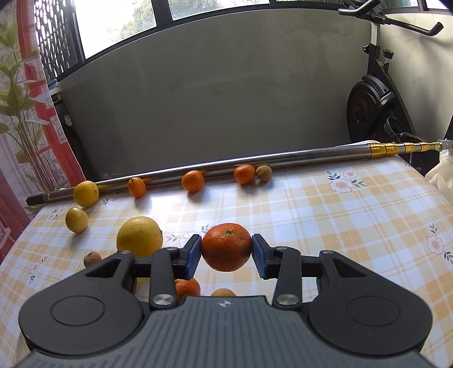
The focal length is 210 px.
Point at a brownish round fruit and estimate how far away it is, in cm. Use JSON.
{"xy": [227, 243], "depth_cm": 11.4}
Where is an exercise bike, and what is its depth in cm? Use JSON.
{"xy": [376, 111], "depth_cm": 74.1}
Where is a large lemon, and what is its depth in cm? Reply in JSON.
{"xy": [139, 235], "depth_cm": 22.2}
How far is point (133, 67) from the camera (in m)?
1.092
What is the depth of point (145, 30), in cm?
105.2
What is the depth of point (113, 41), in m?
1.094
